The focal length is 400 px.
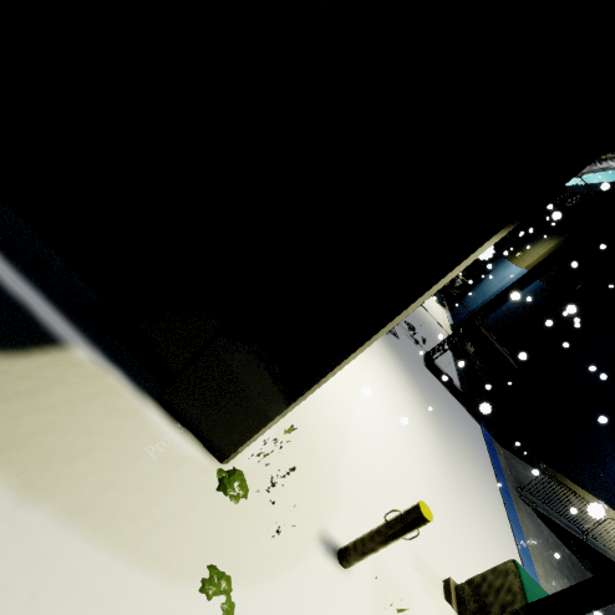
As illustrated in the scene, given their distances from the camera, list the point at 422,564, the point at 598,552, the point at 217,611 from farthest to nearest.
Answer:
the point at 598,552, the point at 422,564, the point at 217,611

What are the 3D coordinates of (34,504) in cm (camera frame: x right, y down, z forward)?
(-180, 132, 260)

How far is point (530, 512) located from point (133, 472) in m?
11.4

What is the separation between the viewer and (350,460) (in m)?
5.94

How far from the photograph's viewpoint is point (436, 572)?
5.54 m

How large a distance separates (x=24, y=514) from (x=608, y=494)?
17.5m

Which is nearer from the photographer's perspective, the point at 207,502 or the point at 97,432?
the point at 97,432

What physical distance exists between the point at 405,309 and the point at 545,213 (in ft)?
103

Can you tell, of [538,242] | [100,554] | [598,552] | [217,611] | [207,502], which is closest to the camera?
[100,554]

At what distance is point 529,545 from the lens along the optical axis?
875 centimetres

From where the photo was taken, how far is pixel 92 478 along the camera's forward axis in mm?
2969

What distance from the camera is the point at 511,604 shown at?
4.53 meters

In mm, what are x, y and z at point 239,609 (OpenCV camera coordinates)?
(-535, 2410, 3033)

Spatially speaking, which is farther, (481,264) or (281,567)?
(481,264)

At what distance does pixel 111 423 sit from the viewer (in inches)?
134

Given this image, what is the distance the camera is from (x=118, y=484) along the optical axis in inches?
121

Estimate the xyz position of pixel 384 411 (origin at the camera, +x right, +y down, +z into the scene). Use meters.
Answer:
(1.60, 2.19, 8.11)

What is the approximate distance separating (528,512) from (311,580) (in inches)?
370

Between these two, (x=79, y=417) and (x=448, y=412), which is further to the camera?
(x=448, y=412)

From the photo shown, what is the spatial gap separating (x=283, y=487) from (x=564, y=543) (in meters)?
10.9

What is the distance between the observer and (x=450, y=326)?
2348cm

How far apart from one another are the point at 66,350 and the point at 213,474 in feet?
5.78

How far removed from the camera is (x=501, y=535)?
8065mm
